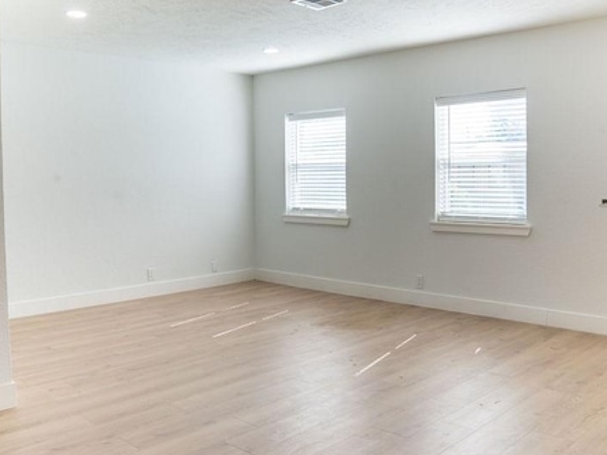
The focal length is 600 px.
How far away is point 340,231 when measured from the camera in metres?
6.97

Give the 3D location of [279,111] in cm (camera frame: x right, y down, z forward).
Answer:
(-30, -147, 751)

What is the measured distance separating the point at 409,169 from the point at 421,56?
117 centimetres

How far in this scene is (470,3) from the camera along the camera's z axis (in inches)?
177

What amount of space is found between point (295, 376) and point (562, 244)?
2735 millimetres

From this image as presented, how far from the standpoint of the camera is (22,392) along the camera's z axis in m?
3.80

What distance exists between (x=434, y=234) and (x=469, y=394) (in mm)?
2617

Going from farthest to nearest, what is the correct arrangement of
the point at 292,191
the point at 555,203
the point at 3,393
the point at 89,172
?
the point at 292,191 > the point at 89,172 > the point at 555,203 > the point at 3,393

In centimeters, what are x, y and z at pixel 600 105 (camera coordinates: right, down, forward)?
(248, -102, 499)

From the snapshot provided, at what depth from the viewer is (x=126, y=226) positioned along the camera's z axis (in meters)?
6.63

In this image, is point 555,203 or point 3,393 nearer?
point 3,393

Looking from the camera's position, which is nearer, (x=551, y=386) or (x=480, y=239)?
(x=551, y=386)

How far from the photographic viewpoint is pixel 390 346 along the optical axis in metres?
4.77

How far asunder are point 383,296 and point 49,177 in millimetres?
3708

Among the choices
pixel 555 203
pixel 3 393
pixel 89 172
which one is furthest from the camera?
pixel 89 172

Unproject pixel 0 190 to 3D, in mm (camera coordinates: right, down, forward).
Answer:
(-1749, -216, 3425)

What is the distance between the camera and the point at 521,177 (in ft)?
18.1

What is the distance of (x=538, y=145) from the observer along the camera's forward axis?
5364 millimetres

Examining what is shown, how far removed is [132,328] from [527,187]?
12.5 feet

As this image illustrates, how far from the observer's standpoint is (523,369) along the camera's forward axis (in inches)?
164

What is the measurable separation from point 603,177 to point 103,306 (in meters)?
4.97

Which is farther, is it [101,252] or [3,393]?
[101,252]

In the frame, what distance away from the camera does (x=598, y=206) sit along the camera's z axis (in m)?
5.04
